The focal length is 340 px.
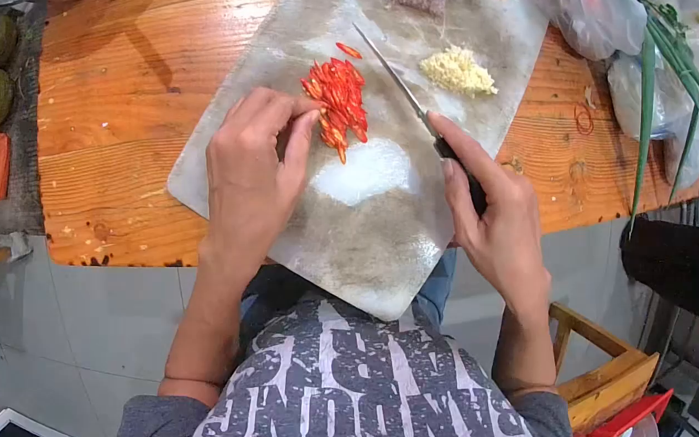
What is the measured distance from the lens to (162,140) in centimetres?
26.4

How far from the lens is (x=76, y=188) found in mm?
256

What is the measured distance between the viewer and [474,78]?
0.890 ft

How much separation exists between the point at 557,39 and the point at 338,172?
30.5 centimetres

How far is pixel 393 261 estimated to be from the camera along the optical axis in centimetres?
30.0

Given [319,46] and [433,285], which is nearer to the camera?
[319,46]

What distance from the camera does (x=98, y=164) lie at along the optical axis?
0.257 metres

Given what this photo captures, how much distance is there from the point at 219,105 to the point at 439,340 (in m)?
0.275

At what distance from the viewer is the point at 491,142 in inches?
11.73

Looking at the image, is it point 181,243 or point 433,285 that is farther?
point 433,285

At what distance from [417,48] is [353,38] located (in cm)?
6.0

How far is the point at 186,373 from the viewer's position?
26.7 cm

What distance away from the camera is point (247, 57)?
0.838 ft

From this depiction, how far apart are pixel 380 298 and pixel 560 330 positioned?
1130mm

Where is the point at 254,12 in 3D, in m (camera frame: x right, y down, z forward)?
(-0.080, -0.186, 0.258)

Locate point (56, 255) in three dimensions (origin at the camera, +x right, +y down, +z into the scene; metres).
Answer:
(-0.304, 0.047, 0.259)

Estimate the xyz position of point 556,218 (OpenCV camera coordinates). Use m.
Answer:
(0.234, 0.005, 0.331)

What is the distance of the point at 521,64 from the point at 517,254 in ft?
0.650

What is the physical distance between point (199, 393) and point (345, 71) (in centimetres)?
30.7

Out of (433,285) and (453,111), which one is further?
(433,285)

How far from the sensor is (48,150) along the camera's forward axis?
242 mm
